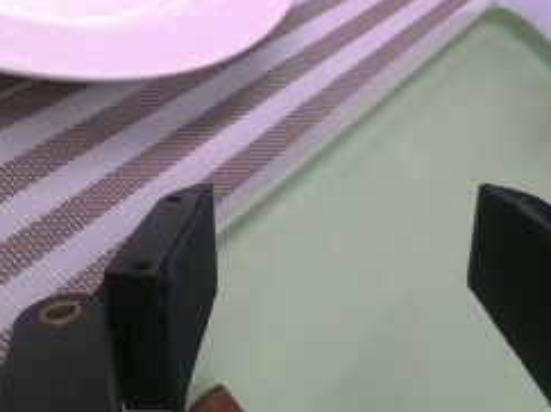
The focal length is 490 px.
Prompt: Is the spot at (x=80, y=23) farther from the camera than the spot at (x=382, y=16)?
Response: no

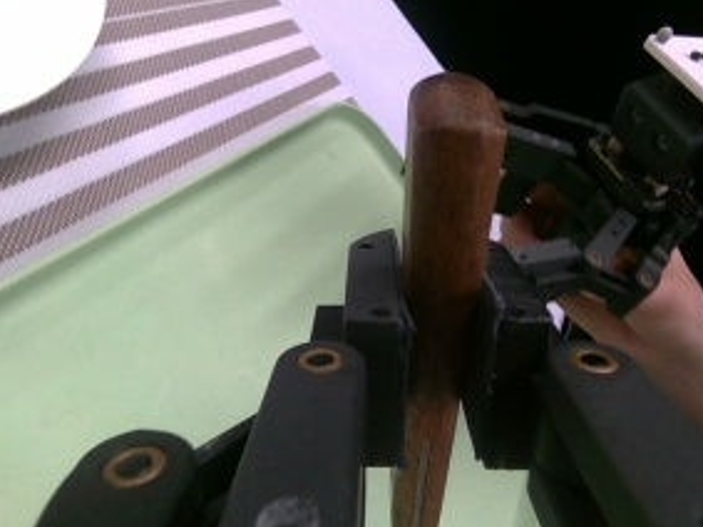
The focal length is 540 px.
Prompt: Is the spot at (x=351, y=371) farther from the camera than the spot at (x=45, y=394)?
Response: no

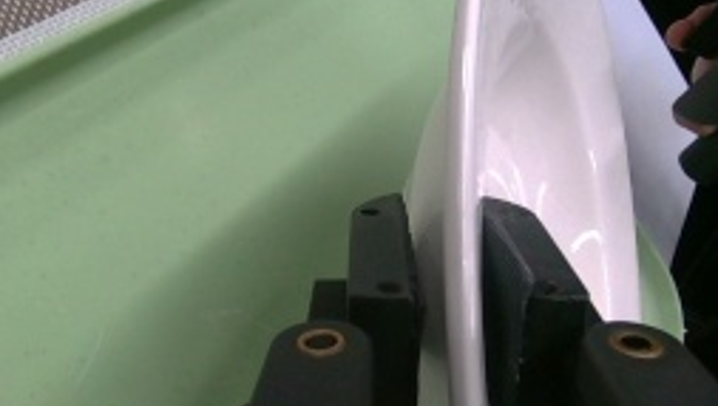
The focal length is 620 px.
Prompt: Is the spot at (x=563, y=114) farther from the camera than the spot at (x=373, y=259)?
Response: yes

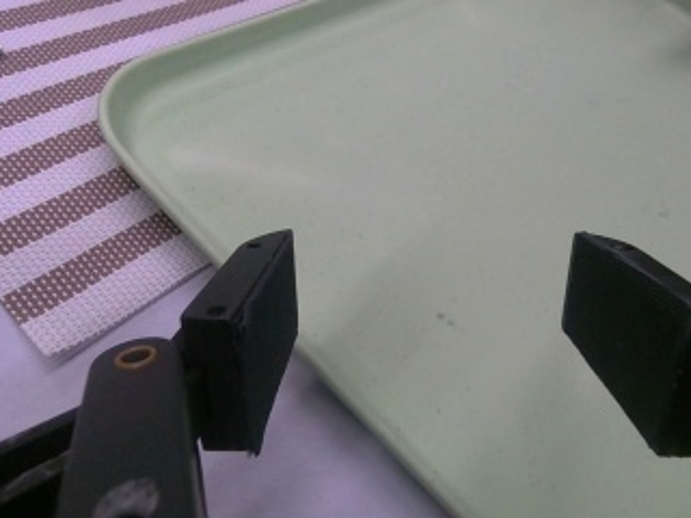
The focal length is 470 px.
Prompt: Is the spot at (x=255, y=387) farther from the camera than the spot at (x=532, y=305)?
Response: no

